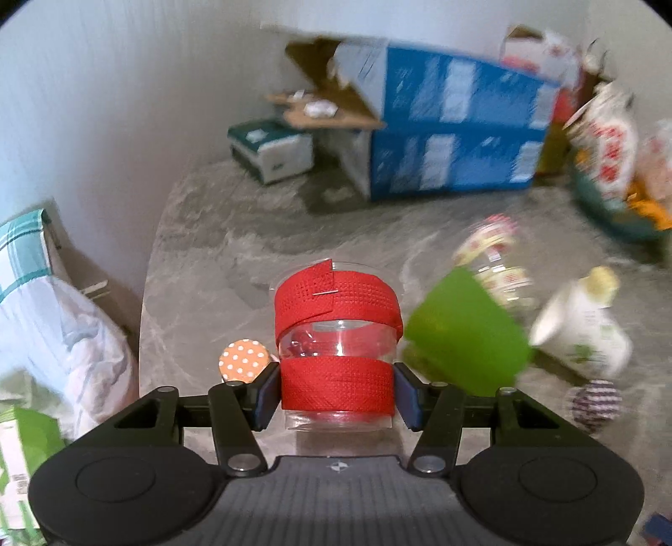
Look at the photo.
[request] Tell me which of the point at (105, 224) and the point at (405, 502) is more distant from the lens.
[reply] point at (105, 224)
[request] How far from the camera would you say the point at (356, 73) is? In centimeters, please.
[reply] 25.5
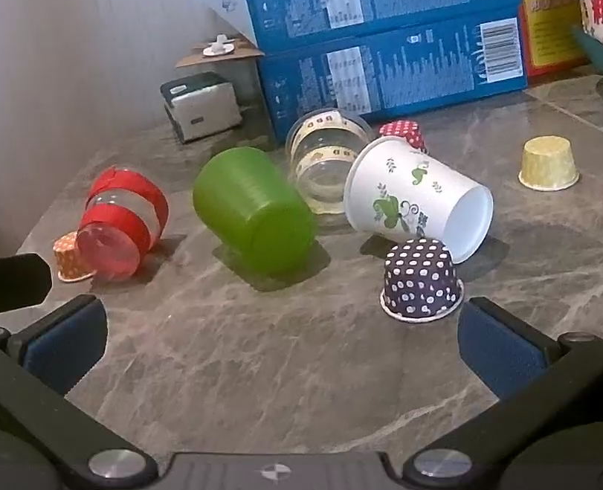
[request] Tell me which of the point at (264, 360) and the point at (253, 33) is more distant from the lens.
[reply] point at (253, 33)
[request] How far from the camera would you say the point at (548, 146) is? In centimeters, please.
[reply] 39.0
